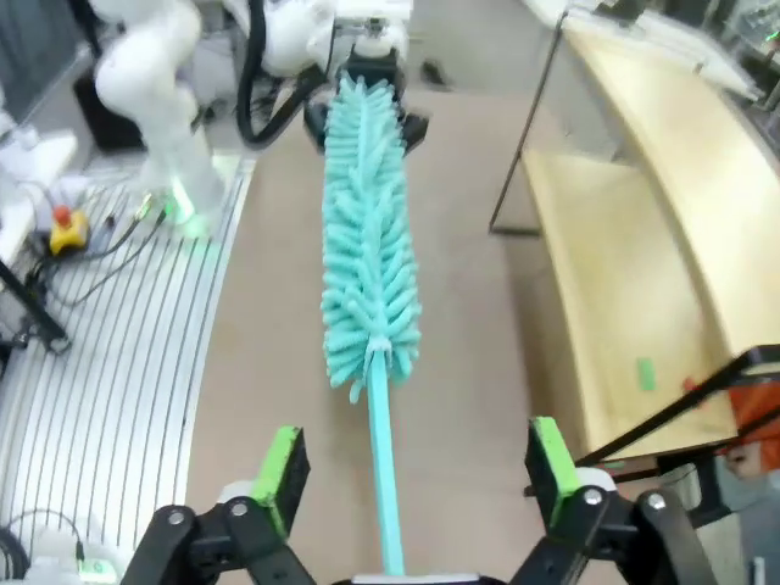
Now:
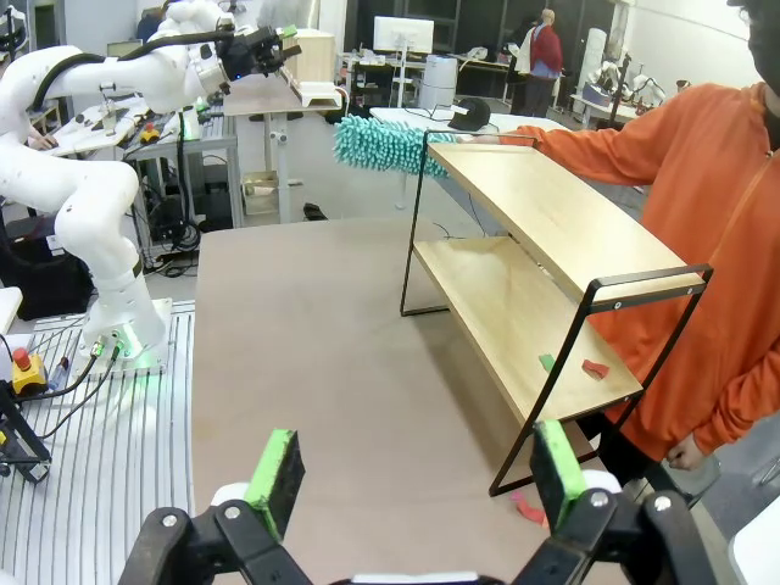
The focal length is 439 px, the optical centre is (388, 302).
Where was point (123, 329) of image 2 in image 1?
[173, 191]
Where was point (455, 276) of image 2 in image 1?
[563, 210]
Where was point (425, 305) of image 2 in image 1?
[522, 224]
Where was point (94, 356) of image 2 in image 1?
[136, 220]
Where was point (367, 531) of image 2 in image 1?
[373, 500]
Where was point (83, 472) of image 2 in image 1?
[106, 346]
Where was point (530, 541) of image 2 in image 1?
hidden
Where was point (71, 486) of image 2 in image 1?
[91, 361]
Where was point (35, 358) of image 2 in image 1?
[79, 216]
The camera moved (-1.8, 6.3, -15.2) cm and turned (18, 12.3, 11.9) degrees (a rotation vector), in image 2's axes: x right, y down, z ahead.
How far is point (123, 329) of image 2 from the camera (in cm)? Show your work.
Same point in image 1: (173, 191)
Lens distortion: too large to triangulate
Depth by eye ~ 81.8 cm
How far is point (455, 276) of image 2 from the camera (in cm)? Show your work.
Same point in image 1: (563, 210)
Lens distortion: too large to triangulate
Depth by eye ~ 68.1 cm
